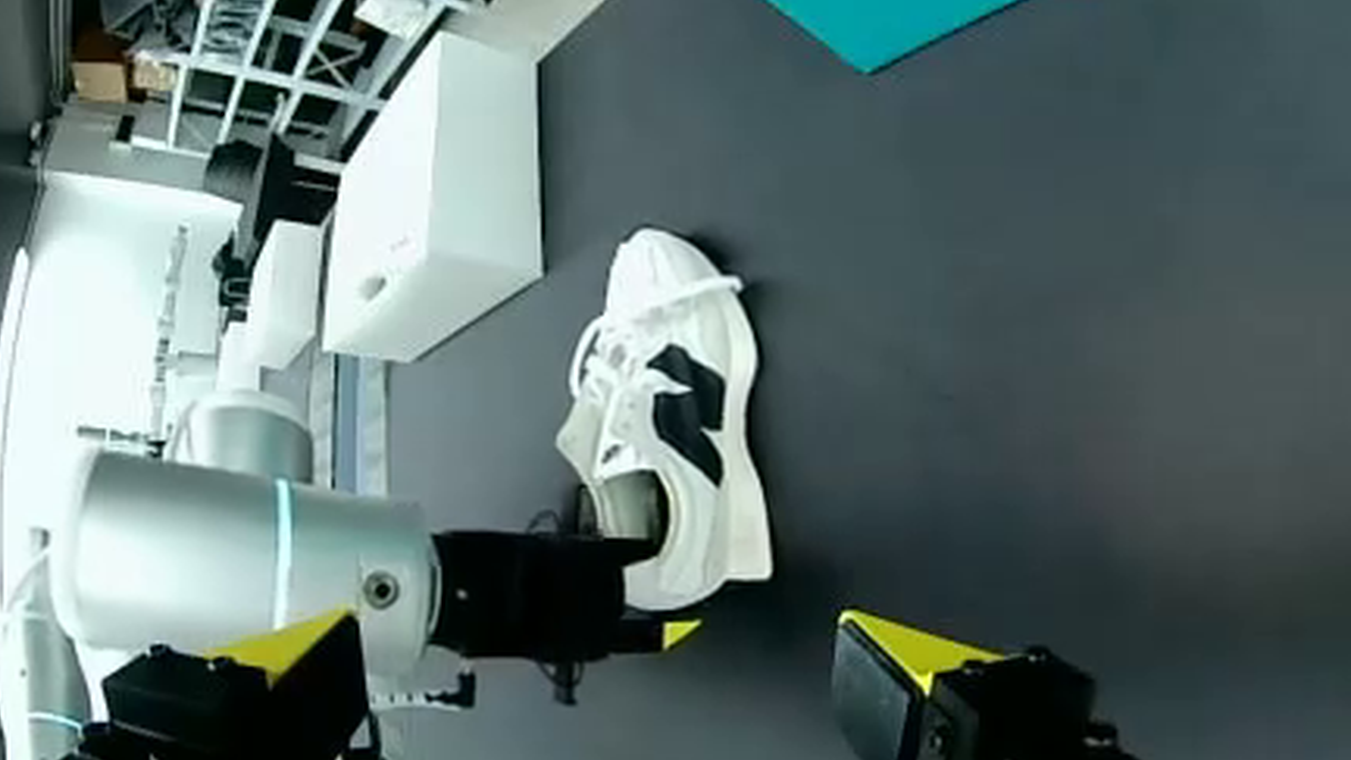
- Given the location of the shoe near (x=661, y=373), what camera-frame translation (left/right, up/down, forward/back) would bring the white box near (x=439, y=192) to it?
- 0.205m to the right, 0.188m down, 0.190m back
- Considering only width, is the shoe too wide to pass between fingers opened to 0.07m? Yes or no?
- Yes
